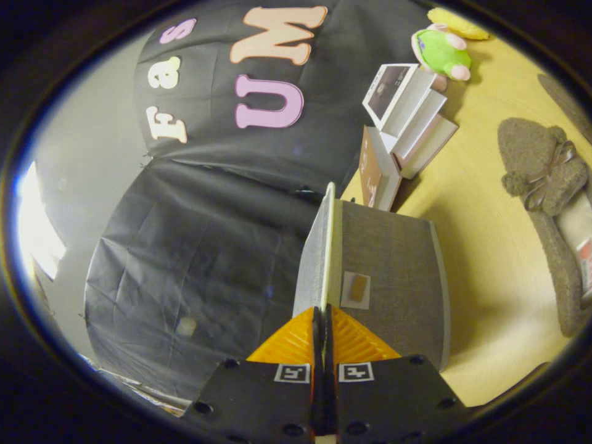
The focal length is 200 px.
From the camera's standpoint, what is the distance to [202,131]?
90.0cm

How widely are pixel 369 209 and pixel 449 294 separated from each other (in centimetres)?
17.6

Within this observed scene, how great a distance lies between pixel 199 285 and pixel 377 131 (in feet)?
3.091

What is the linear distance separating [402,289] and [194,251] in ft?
3.036

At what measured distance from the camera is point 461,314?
6.36 inches

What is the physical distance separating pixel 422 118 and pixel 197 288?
1.005 meters

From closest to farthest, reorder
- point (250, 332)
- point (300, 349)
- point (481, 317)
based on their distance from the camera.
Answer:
1. point (300, 349)
2. point (481, 317)
3. point (250, 332)

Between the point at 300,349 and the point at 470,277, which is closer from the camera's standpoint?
the point at 300,349

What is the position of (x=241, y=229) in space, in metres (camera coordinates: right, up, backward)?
(-0.261, -0.037, -0.942)

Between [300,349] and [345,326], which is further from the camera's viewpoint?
[345,326]

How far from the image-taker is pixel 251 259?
0.869 meters

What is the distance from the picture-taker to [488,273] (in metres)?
0.145

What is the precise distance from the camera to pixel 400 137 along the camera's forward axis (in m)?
0.285

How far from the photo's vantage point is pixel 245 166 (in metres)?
1.050

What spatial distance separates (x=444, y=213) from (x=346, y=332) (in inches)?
10.36

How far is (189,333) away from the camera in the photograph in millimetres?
666

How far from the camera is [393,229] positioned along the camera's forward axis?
0.231 m

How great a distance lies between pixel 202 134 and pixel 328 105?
2.223 feet

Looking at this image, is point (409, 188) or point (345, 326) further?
point (409, 188)

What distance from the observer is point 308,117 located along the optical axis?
29.56 inches

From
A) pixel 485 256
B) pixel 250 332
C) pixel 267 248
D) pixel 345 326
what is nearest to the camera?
pixel 345 326

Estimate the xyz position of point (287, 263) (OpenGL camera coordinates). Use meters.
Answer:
(-0.039, -0.202, -0.856)

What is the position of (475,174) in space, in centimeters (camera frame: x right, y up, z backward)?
(24.1, 8.1, -18.8)
